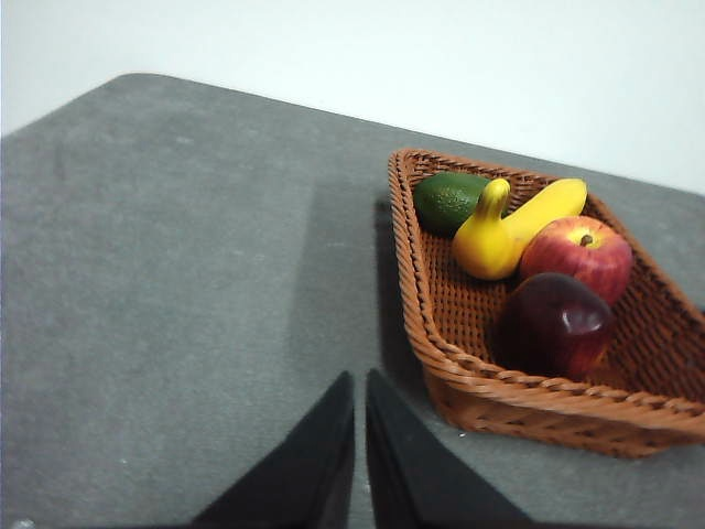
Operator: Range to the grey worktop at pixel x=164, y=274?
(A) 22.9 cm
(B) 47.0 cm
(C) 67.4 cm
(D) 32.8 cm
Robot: D
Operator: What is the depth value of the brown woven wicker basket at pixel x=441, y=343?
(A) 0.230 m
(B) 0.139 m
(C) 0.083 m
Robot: A
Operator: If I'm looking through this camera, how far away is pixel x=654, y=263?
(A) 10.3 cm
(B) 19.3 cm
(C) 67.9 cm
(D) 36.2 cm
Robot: D
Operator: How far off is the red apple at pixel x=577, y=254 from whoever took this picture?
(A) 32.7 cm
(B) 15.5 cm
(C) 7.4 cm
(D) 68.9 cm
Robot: A
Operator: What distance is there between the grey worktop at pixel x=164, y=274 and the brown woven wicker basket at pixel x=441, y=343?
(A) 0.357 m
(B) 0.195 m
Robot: B
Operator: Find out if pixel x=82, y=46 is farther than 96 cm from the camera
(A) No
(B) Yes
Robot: A
